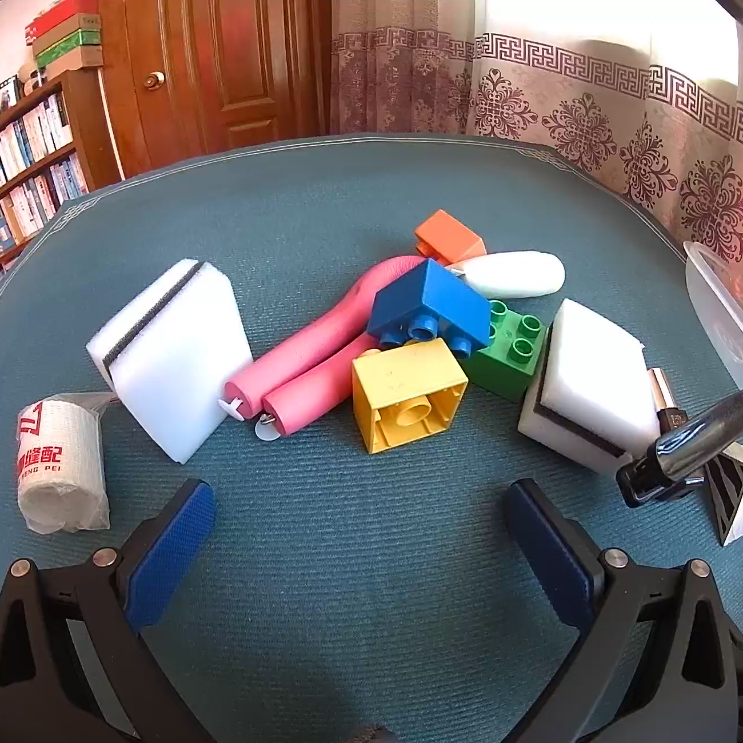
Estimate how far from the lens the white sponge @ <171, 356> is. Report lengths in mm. about 92 millimeters
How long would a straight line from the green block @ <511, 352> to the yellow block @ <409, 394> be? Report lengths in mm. about 49 millimeters
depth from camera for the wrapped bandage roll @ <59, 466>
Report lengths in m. about 0.080 meters
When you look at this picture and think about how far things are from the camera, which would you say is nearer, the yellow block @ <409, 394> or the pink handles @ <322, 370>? the yellow block
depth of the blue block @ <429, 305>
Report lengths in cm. about 10.1 centimeters
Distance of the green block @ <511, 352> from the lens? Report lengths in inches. about 4.8 inches
